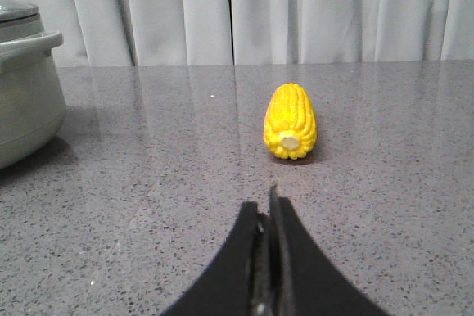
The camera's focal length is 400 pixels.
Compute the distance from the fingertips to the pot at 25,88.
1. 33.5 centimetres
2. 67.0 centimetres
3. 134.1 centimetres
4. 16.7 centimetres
1. 33.5 centimetres
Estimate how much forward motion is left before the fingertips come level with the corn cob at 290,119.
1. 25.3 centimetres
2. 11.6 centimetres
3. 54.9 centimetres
1. 25.3 centimetres
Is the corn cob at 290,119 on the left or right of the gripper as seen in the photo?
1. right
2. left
1. right
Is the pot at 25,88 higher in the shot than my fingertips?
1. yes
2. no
1. yes
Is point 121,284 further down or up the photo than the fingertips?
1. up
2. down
2. down
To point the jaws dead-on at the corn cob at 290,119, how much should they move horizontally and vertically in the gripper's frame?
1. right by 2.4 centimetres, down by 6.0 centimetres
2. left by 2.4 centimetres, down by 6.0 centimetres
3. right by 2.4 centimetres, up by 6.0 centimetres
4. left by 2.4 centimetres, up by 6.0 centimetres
1. right by 2.4 centimetres, down by 6.0 centimetres
